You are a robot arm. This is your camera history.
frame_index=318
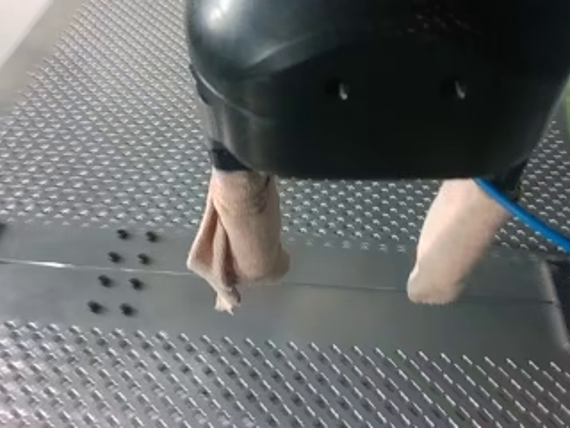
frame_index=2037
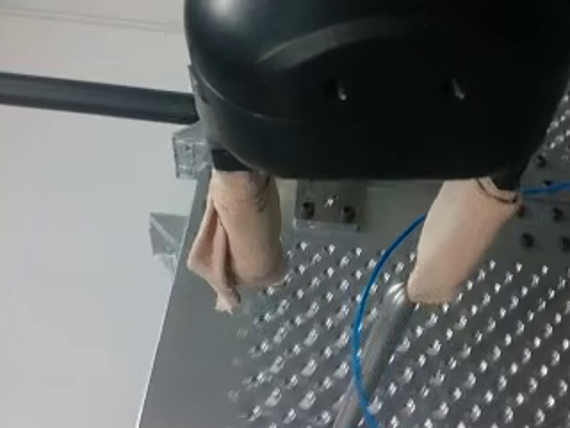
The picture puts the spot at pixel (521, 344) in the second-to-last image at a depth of 48.8 centimeters.
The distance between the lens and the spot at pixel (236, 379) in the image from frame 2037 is 32.2 centimeters.
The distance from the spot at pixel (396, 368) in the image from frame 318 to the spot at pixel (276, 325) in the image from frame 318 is 11.7 centimeters.
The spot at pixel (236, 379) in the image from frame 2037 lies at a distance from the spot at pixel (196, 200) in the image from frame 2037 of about 14.4 centimeters.
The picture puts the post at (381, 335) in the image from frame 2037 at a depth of 20.2 centimeters.
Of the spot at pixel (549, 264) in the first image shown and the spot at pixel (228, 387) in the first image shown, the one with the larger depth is the spot at pixel (549, 264) in the first image shown.
